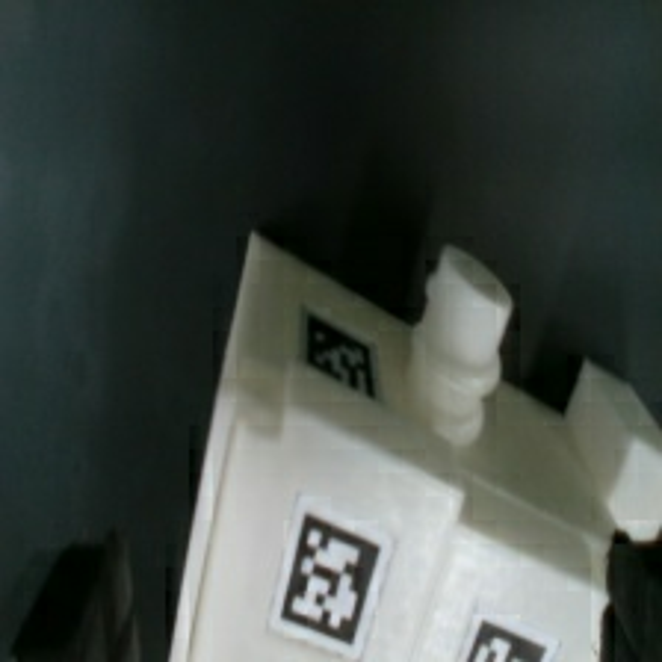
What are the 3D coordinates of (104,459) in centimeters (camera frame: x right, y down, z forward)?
(-8.6, 2.8, 17.5)

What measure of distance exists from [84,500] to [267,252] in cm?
9.5

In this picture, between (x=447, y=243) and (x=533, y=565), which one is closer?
(x=533, y=565)

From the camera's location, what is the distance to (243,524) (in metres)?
0.11

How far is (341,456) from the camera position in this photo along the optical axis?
110 mm

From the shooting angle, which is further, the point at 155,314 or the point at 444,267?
the point at 155,314

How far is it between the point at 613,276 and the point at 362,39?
0.325ft

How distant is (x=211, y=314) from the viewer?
0.16m

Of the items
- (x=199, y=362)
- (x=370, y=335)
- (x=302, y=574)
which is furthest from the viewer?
(x=199, y=362)

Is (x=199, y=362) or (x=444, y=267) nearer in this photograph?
(x=444, y=267)

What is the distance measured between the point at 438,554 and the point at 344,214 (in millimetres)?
69

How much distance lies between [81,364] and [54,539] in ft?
0.16

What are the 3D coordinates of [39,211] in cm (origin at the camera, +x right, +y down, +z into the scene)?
(-9.6, -2.1, 15.1)

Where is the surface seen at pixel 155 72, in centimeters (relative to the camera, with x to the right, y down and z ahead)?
(-5.5, -4.3, 14.2)

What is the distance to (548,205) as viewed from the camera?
0.16 meters

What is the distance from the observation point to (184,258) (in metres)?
0.16

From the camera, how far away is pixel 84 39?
0.457 feet

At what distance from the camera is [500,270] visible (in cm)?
16.1

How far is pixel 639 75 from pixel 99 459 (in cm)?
19.9

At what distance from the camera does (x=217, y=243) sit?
0.511 ft

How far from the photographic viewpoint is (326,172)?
5.94 inches

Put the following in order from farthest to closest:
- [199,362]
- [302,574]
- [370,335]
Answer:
[199,362] > [370,335] > [302,574]
